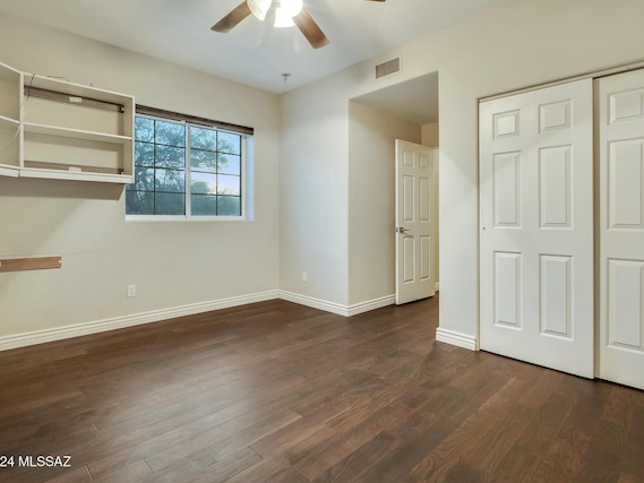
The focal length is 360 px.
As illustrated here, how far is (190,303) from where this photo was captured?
13.5 ft

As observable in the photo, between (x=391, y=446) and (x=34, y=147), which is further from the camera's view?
(x=34, y=147)

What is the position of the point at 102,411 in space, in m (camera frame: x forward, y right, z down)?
(2.08, -1.22, 0.95)

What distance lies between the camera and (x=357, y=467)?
5.13 feet

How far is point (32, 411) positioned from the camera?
6.86ft

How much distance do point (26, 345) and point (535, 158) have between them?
14.2 ft

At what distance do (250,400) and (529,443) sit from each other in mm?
1484

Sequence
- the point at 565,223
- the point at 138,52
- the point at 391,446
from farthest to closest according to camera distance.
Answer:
the point at 138,52, the point at 565,223, the point at 391,446

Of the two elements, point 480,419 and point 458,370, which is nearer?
point 480,419

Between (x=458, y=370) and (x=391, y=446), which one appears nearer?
(x=391, y=446)

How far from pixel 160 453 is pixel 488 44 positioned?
3403mm

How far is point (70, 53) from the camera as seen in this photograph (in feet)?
10.9

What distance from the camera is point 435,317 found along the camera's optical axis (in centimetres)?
396

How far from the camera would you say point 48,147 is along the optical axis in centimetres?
318

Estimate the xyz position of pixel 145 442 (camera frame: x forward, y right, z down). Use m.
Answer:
(1.78, -0.84, 0.97)

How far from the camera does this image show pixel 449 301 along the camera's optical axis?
3.10 metres

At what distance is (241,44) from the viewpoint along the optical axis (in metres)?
3.41

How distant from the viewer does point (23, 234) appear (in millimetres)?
3122

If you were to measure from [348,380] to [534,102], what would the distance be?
236 centimetres

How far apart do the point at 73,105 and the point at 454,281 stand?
366cm

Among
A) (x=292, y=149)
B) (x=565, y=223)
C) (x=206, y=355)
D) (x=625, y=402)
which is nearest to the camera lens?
(x=625, y=402)

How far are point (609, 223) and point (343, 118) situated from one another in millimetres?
2670

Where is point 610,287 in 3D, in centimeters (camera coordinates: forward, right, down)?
(230, 188, 30)
